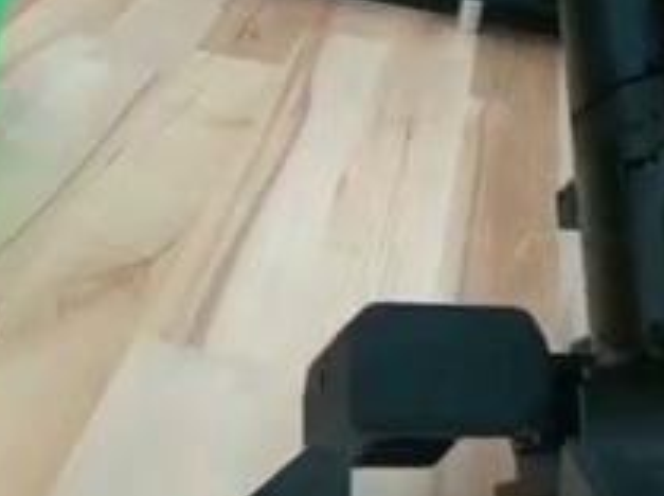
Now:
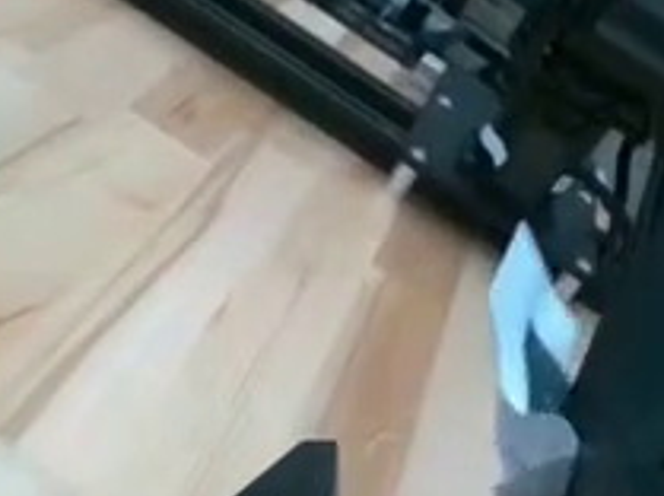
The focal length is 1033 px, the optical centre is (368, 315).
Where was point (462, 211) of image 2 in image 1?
[537, 17]
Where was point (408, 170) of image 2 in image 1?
[473, 2]
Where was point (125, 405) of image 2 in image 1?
[284, 288]
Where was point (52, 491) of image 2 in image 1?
[246, 374]
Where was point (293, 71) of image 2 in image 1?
out of view
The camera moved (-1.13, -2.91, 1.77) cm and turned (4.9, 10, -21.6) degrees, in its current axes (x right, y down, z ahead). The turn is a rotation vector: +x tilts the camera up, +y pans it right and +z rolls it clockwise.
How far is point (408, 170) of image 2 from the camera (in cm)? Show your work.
Match in image 1: (473, 2)
Lens distortion: small
Without the rotation = (473, 2) rotated by (-4.9, -10, 21.6) degrees = (384, 123)
Shift in y = 123 − 170 = -47 px
Pixels from centre = 123 − 315 = -192 px
Depth = (focal length × move down − pixels from centre × move ahead) / shift = (1033 × (-2.91) − (-192) × 1.77) / (-47) = (-3006.03 − (-339.84)) / (-47) = -2666.19 / (-47) = 56.7 cm
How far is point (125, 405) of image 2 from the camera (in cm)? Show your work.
Match in image 1: (284, 288)
Lens distortion: small
Without the rotation = (284, 288) rotated by (-4.9, -10, 21.6) degrees = (102, 311)
Shift in y = 311 − 405 = -94 px
Pixels from centre = 311 − 315 = -4 px
Depth = (focal length × move down − pixels from centre × move ahead) / shift = (1033 × (-2.91) − (-4) × 1.77) / (-94) = (-3006.03 − (-7.08)) / (-94) = -2998.95 / (-94) = 31.9 cm
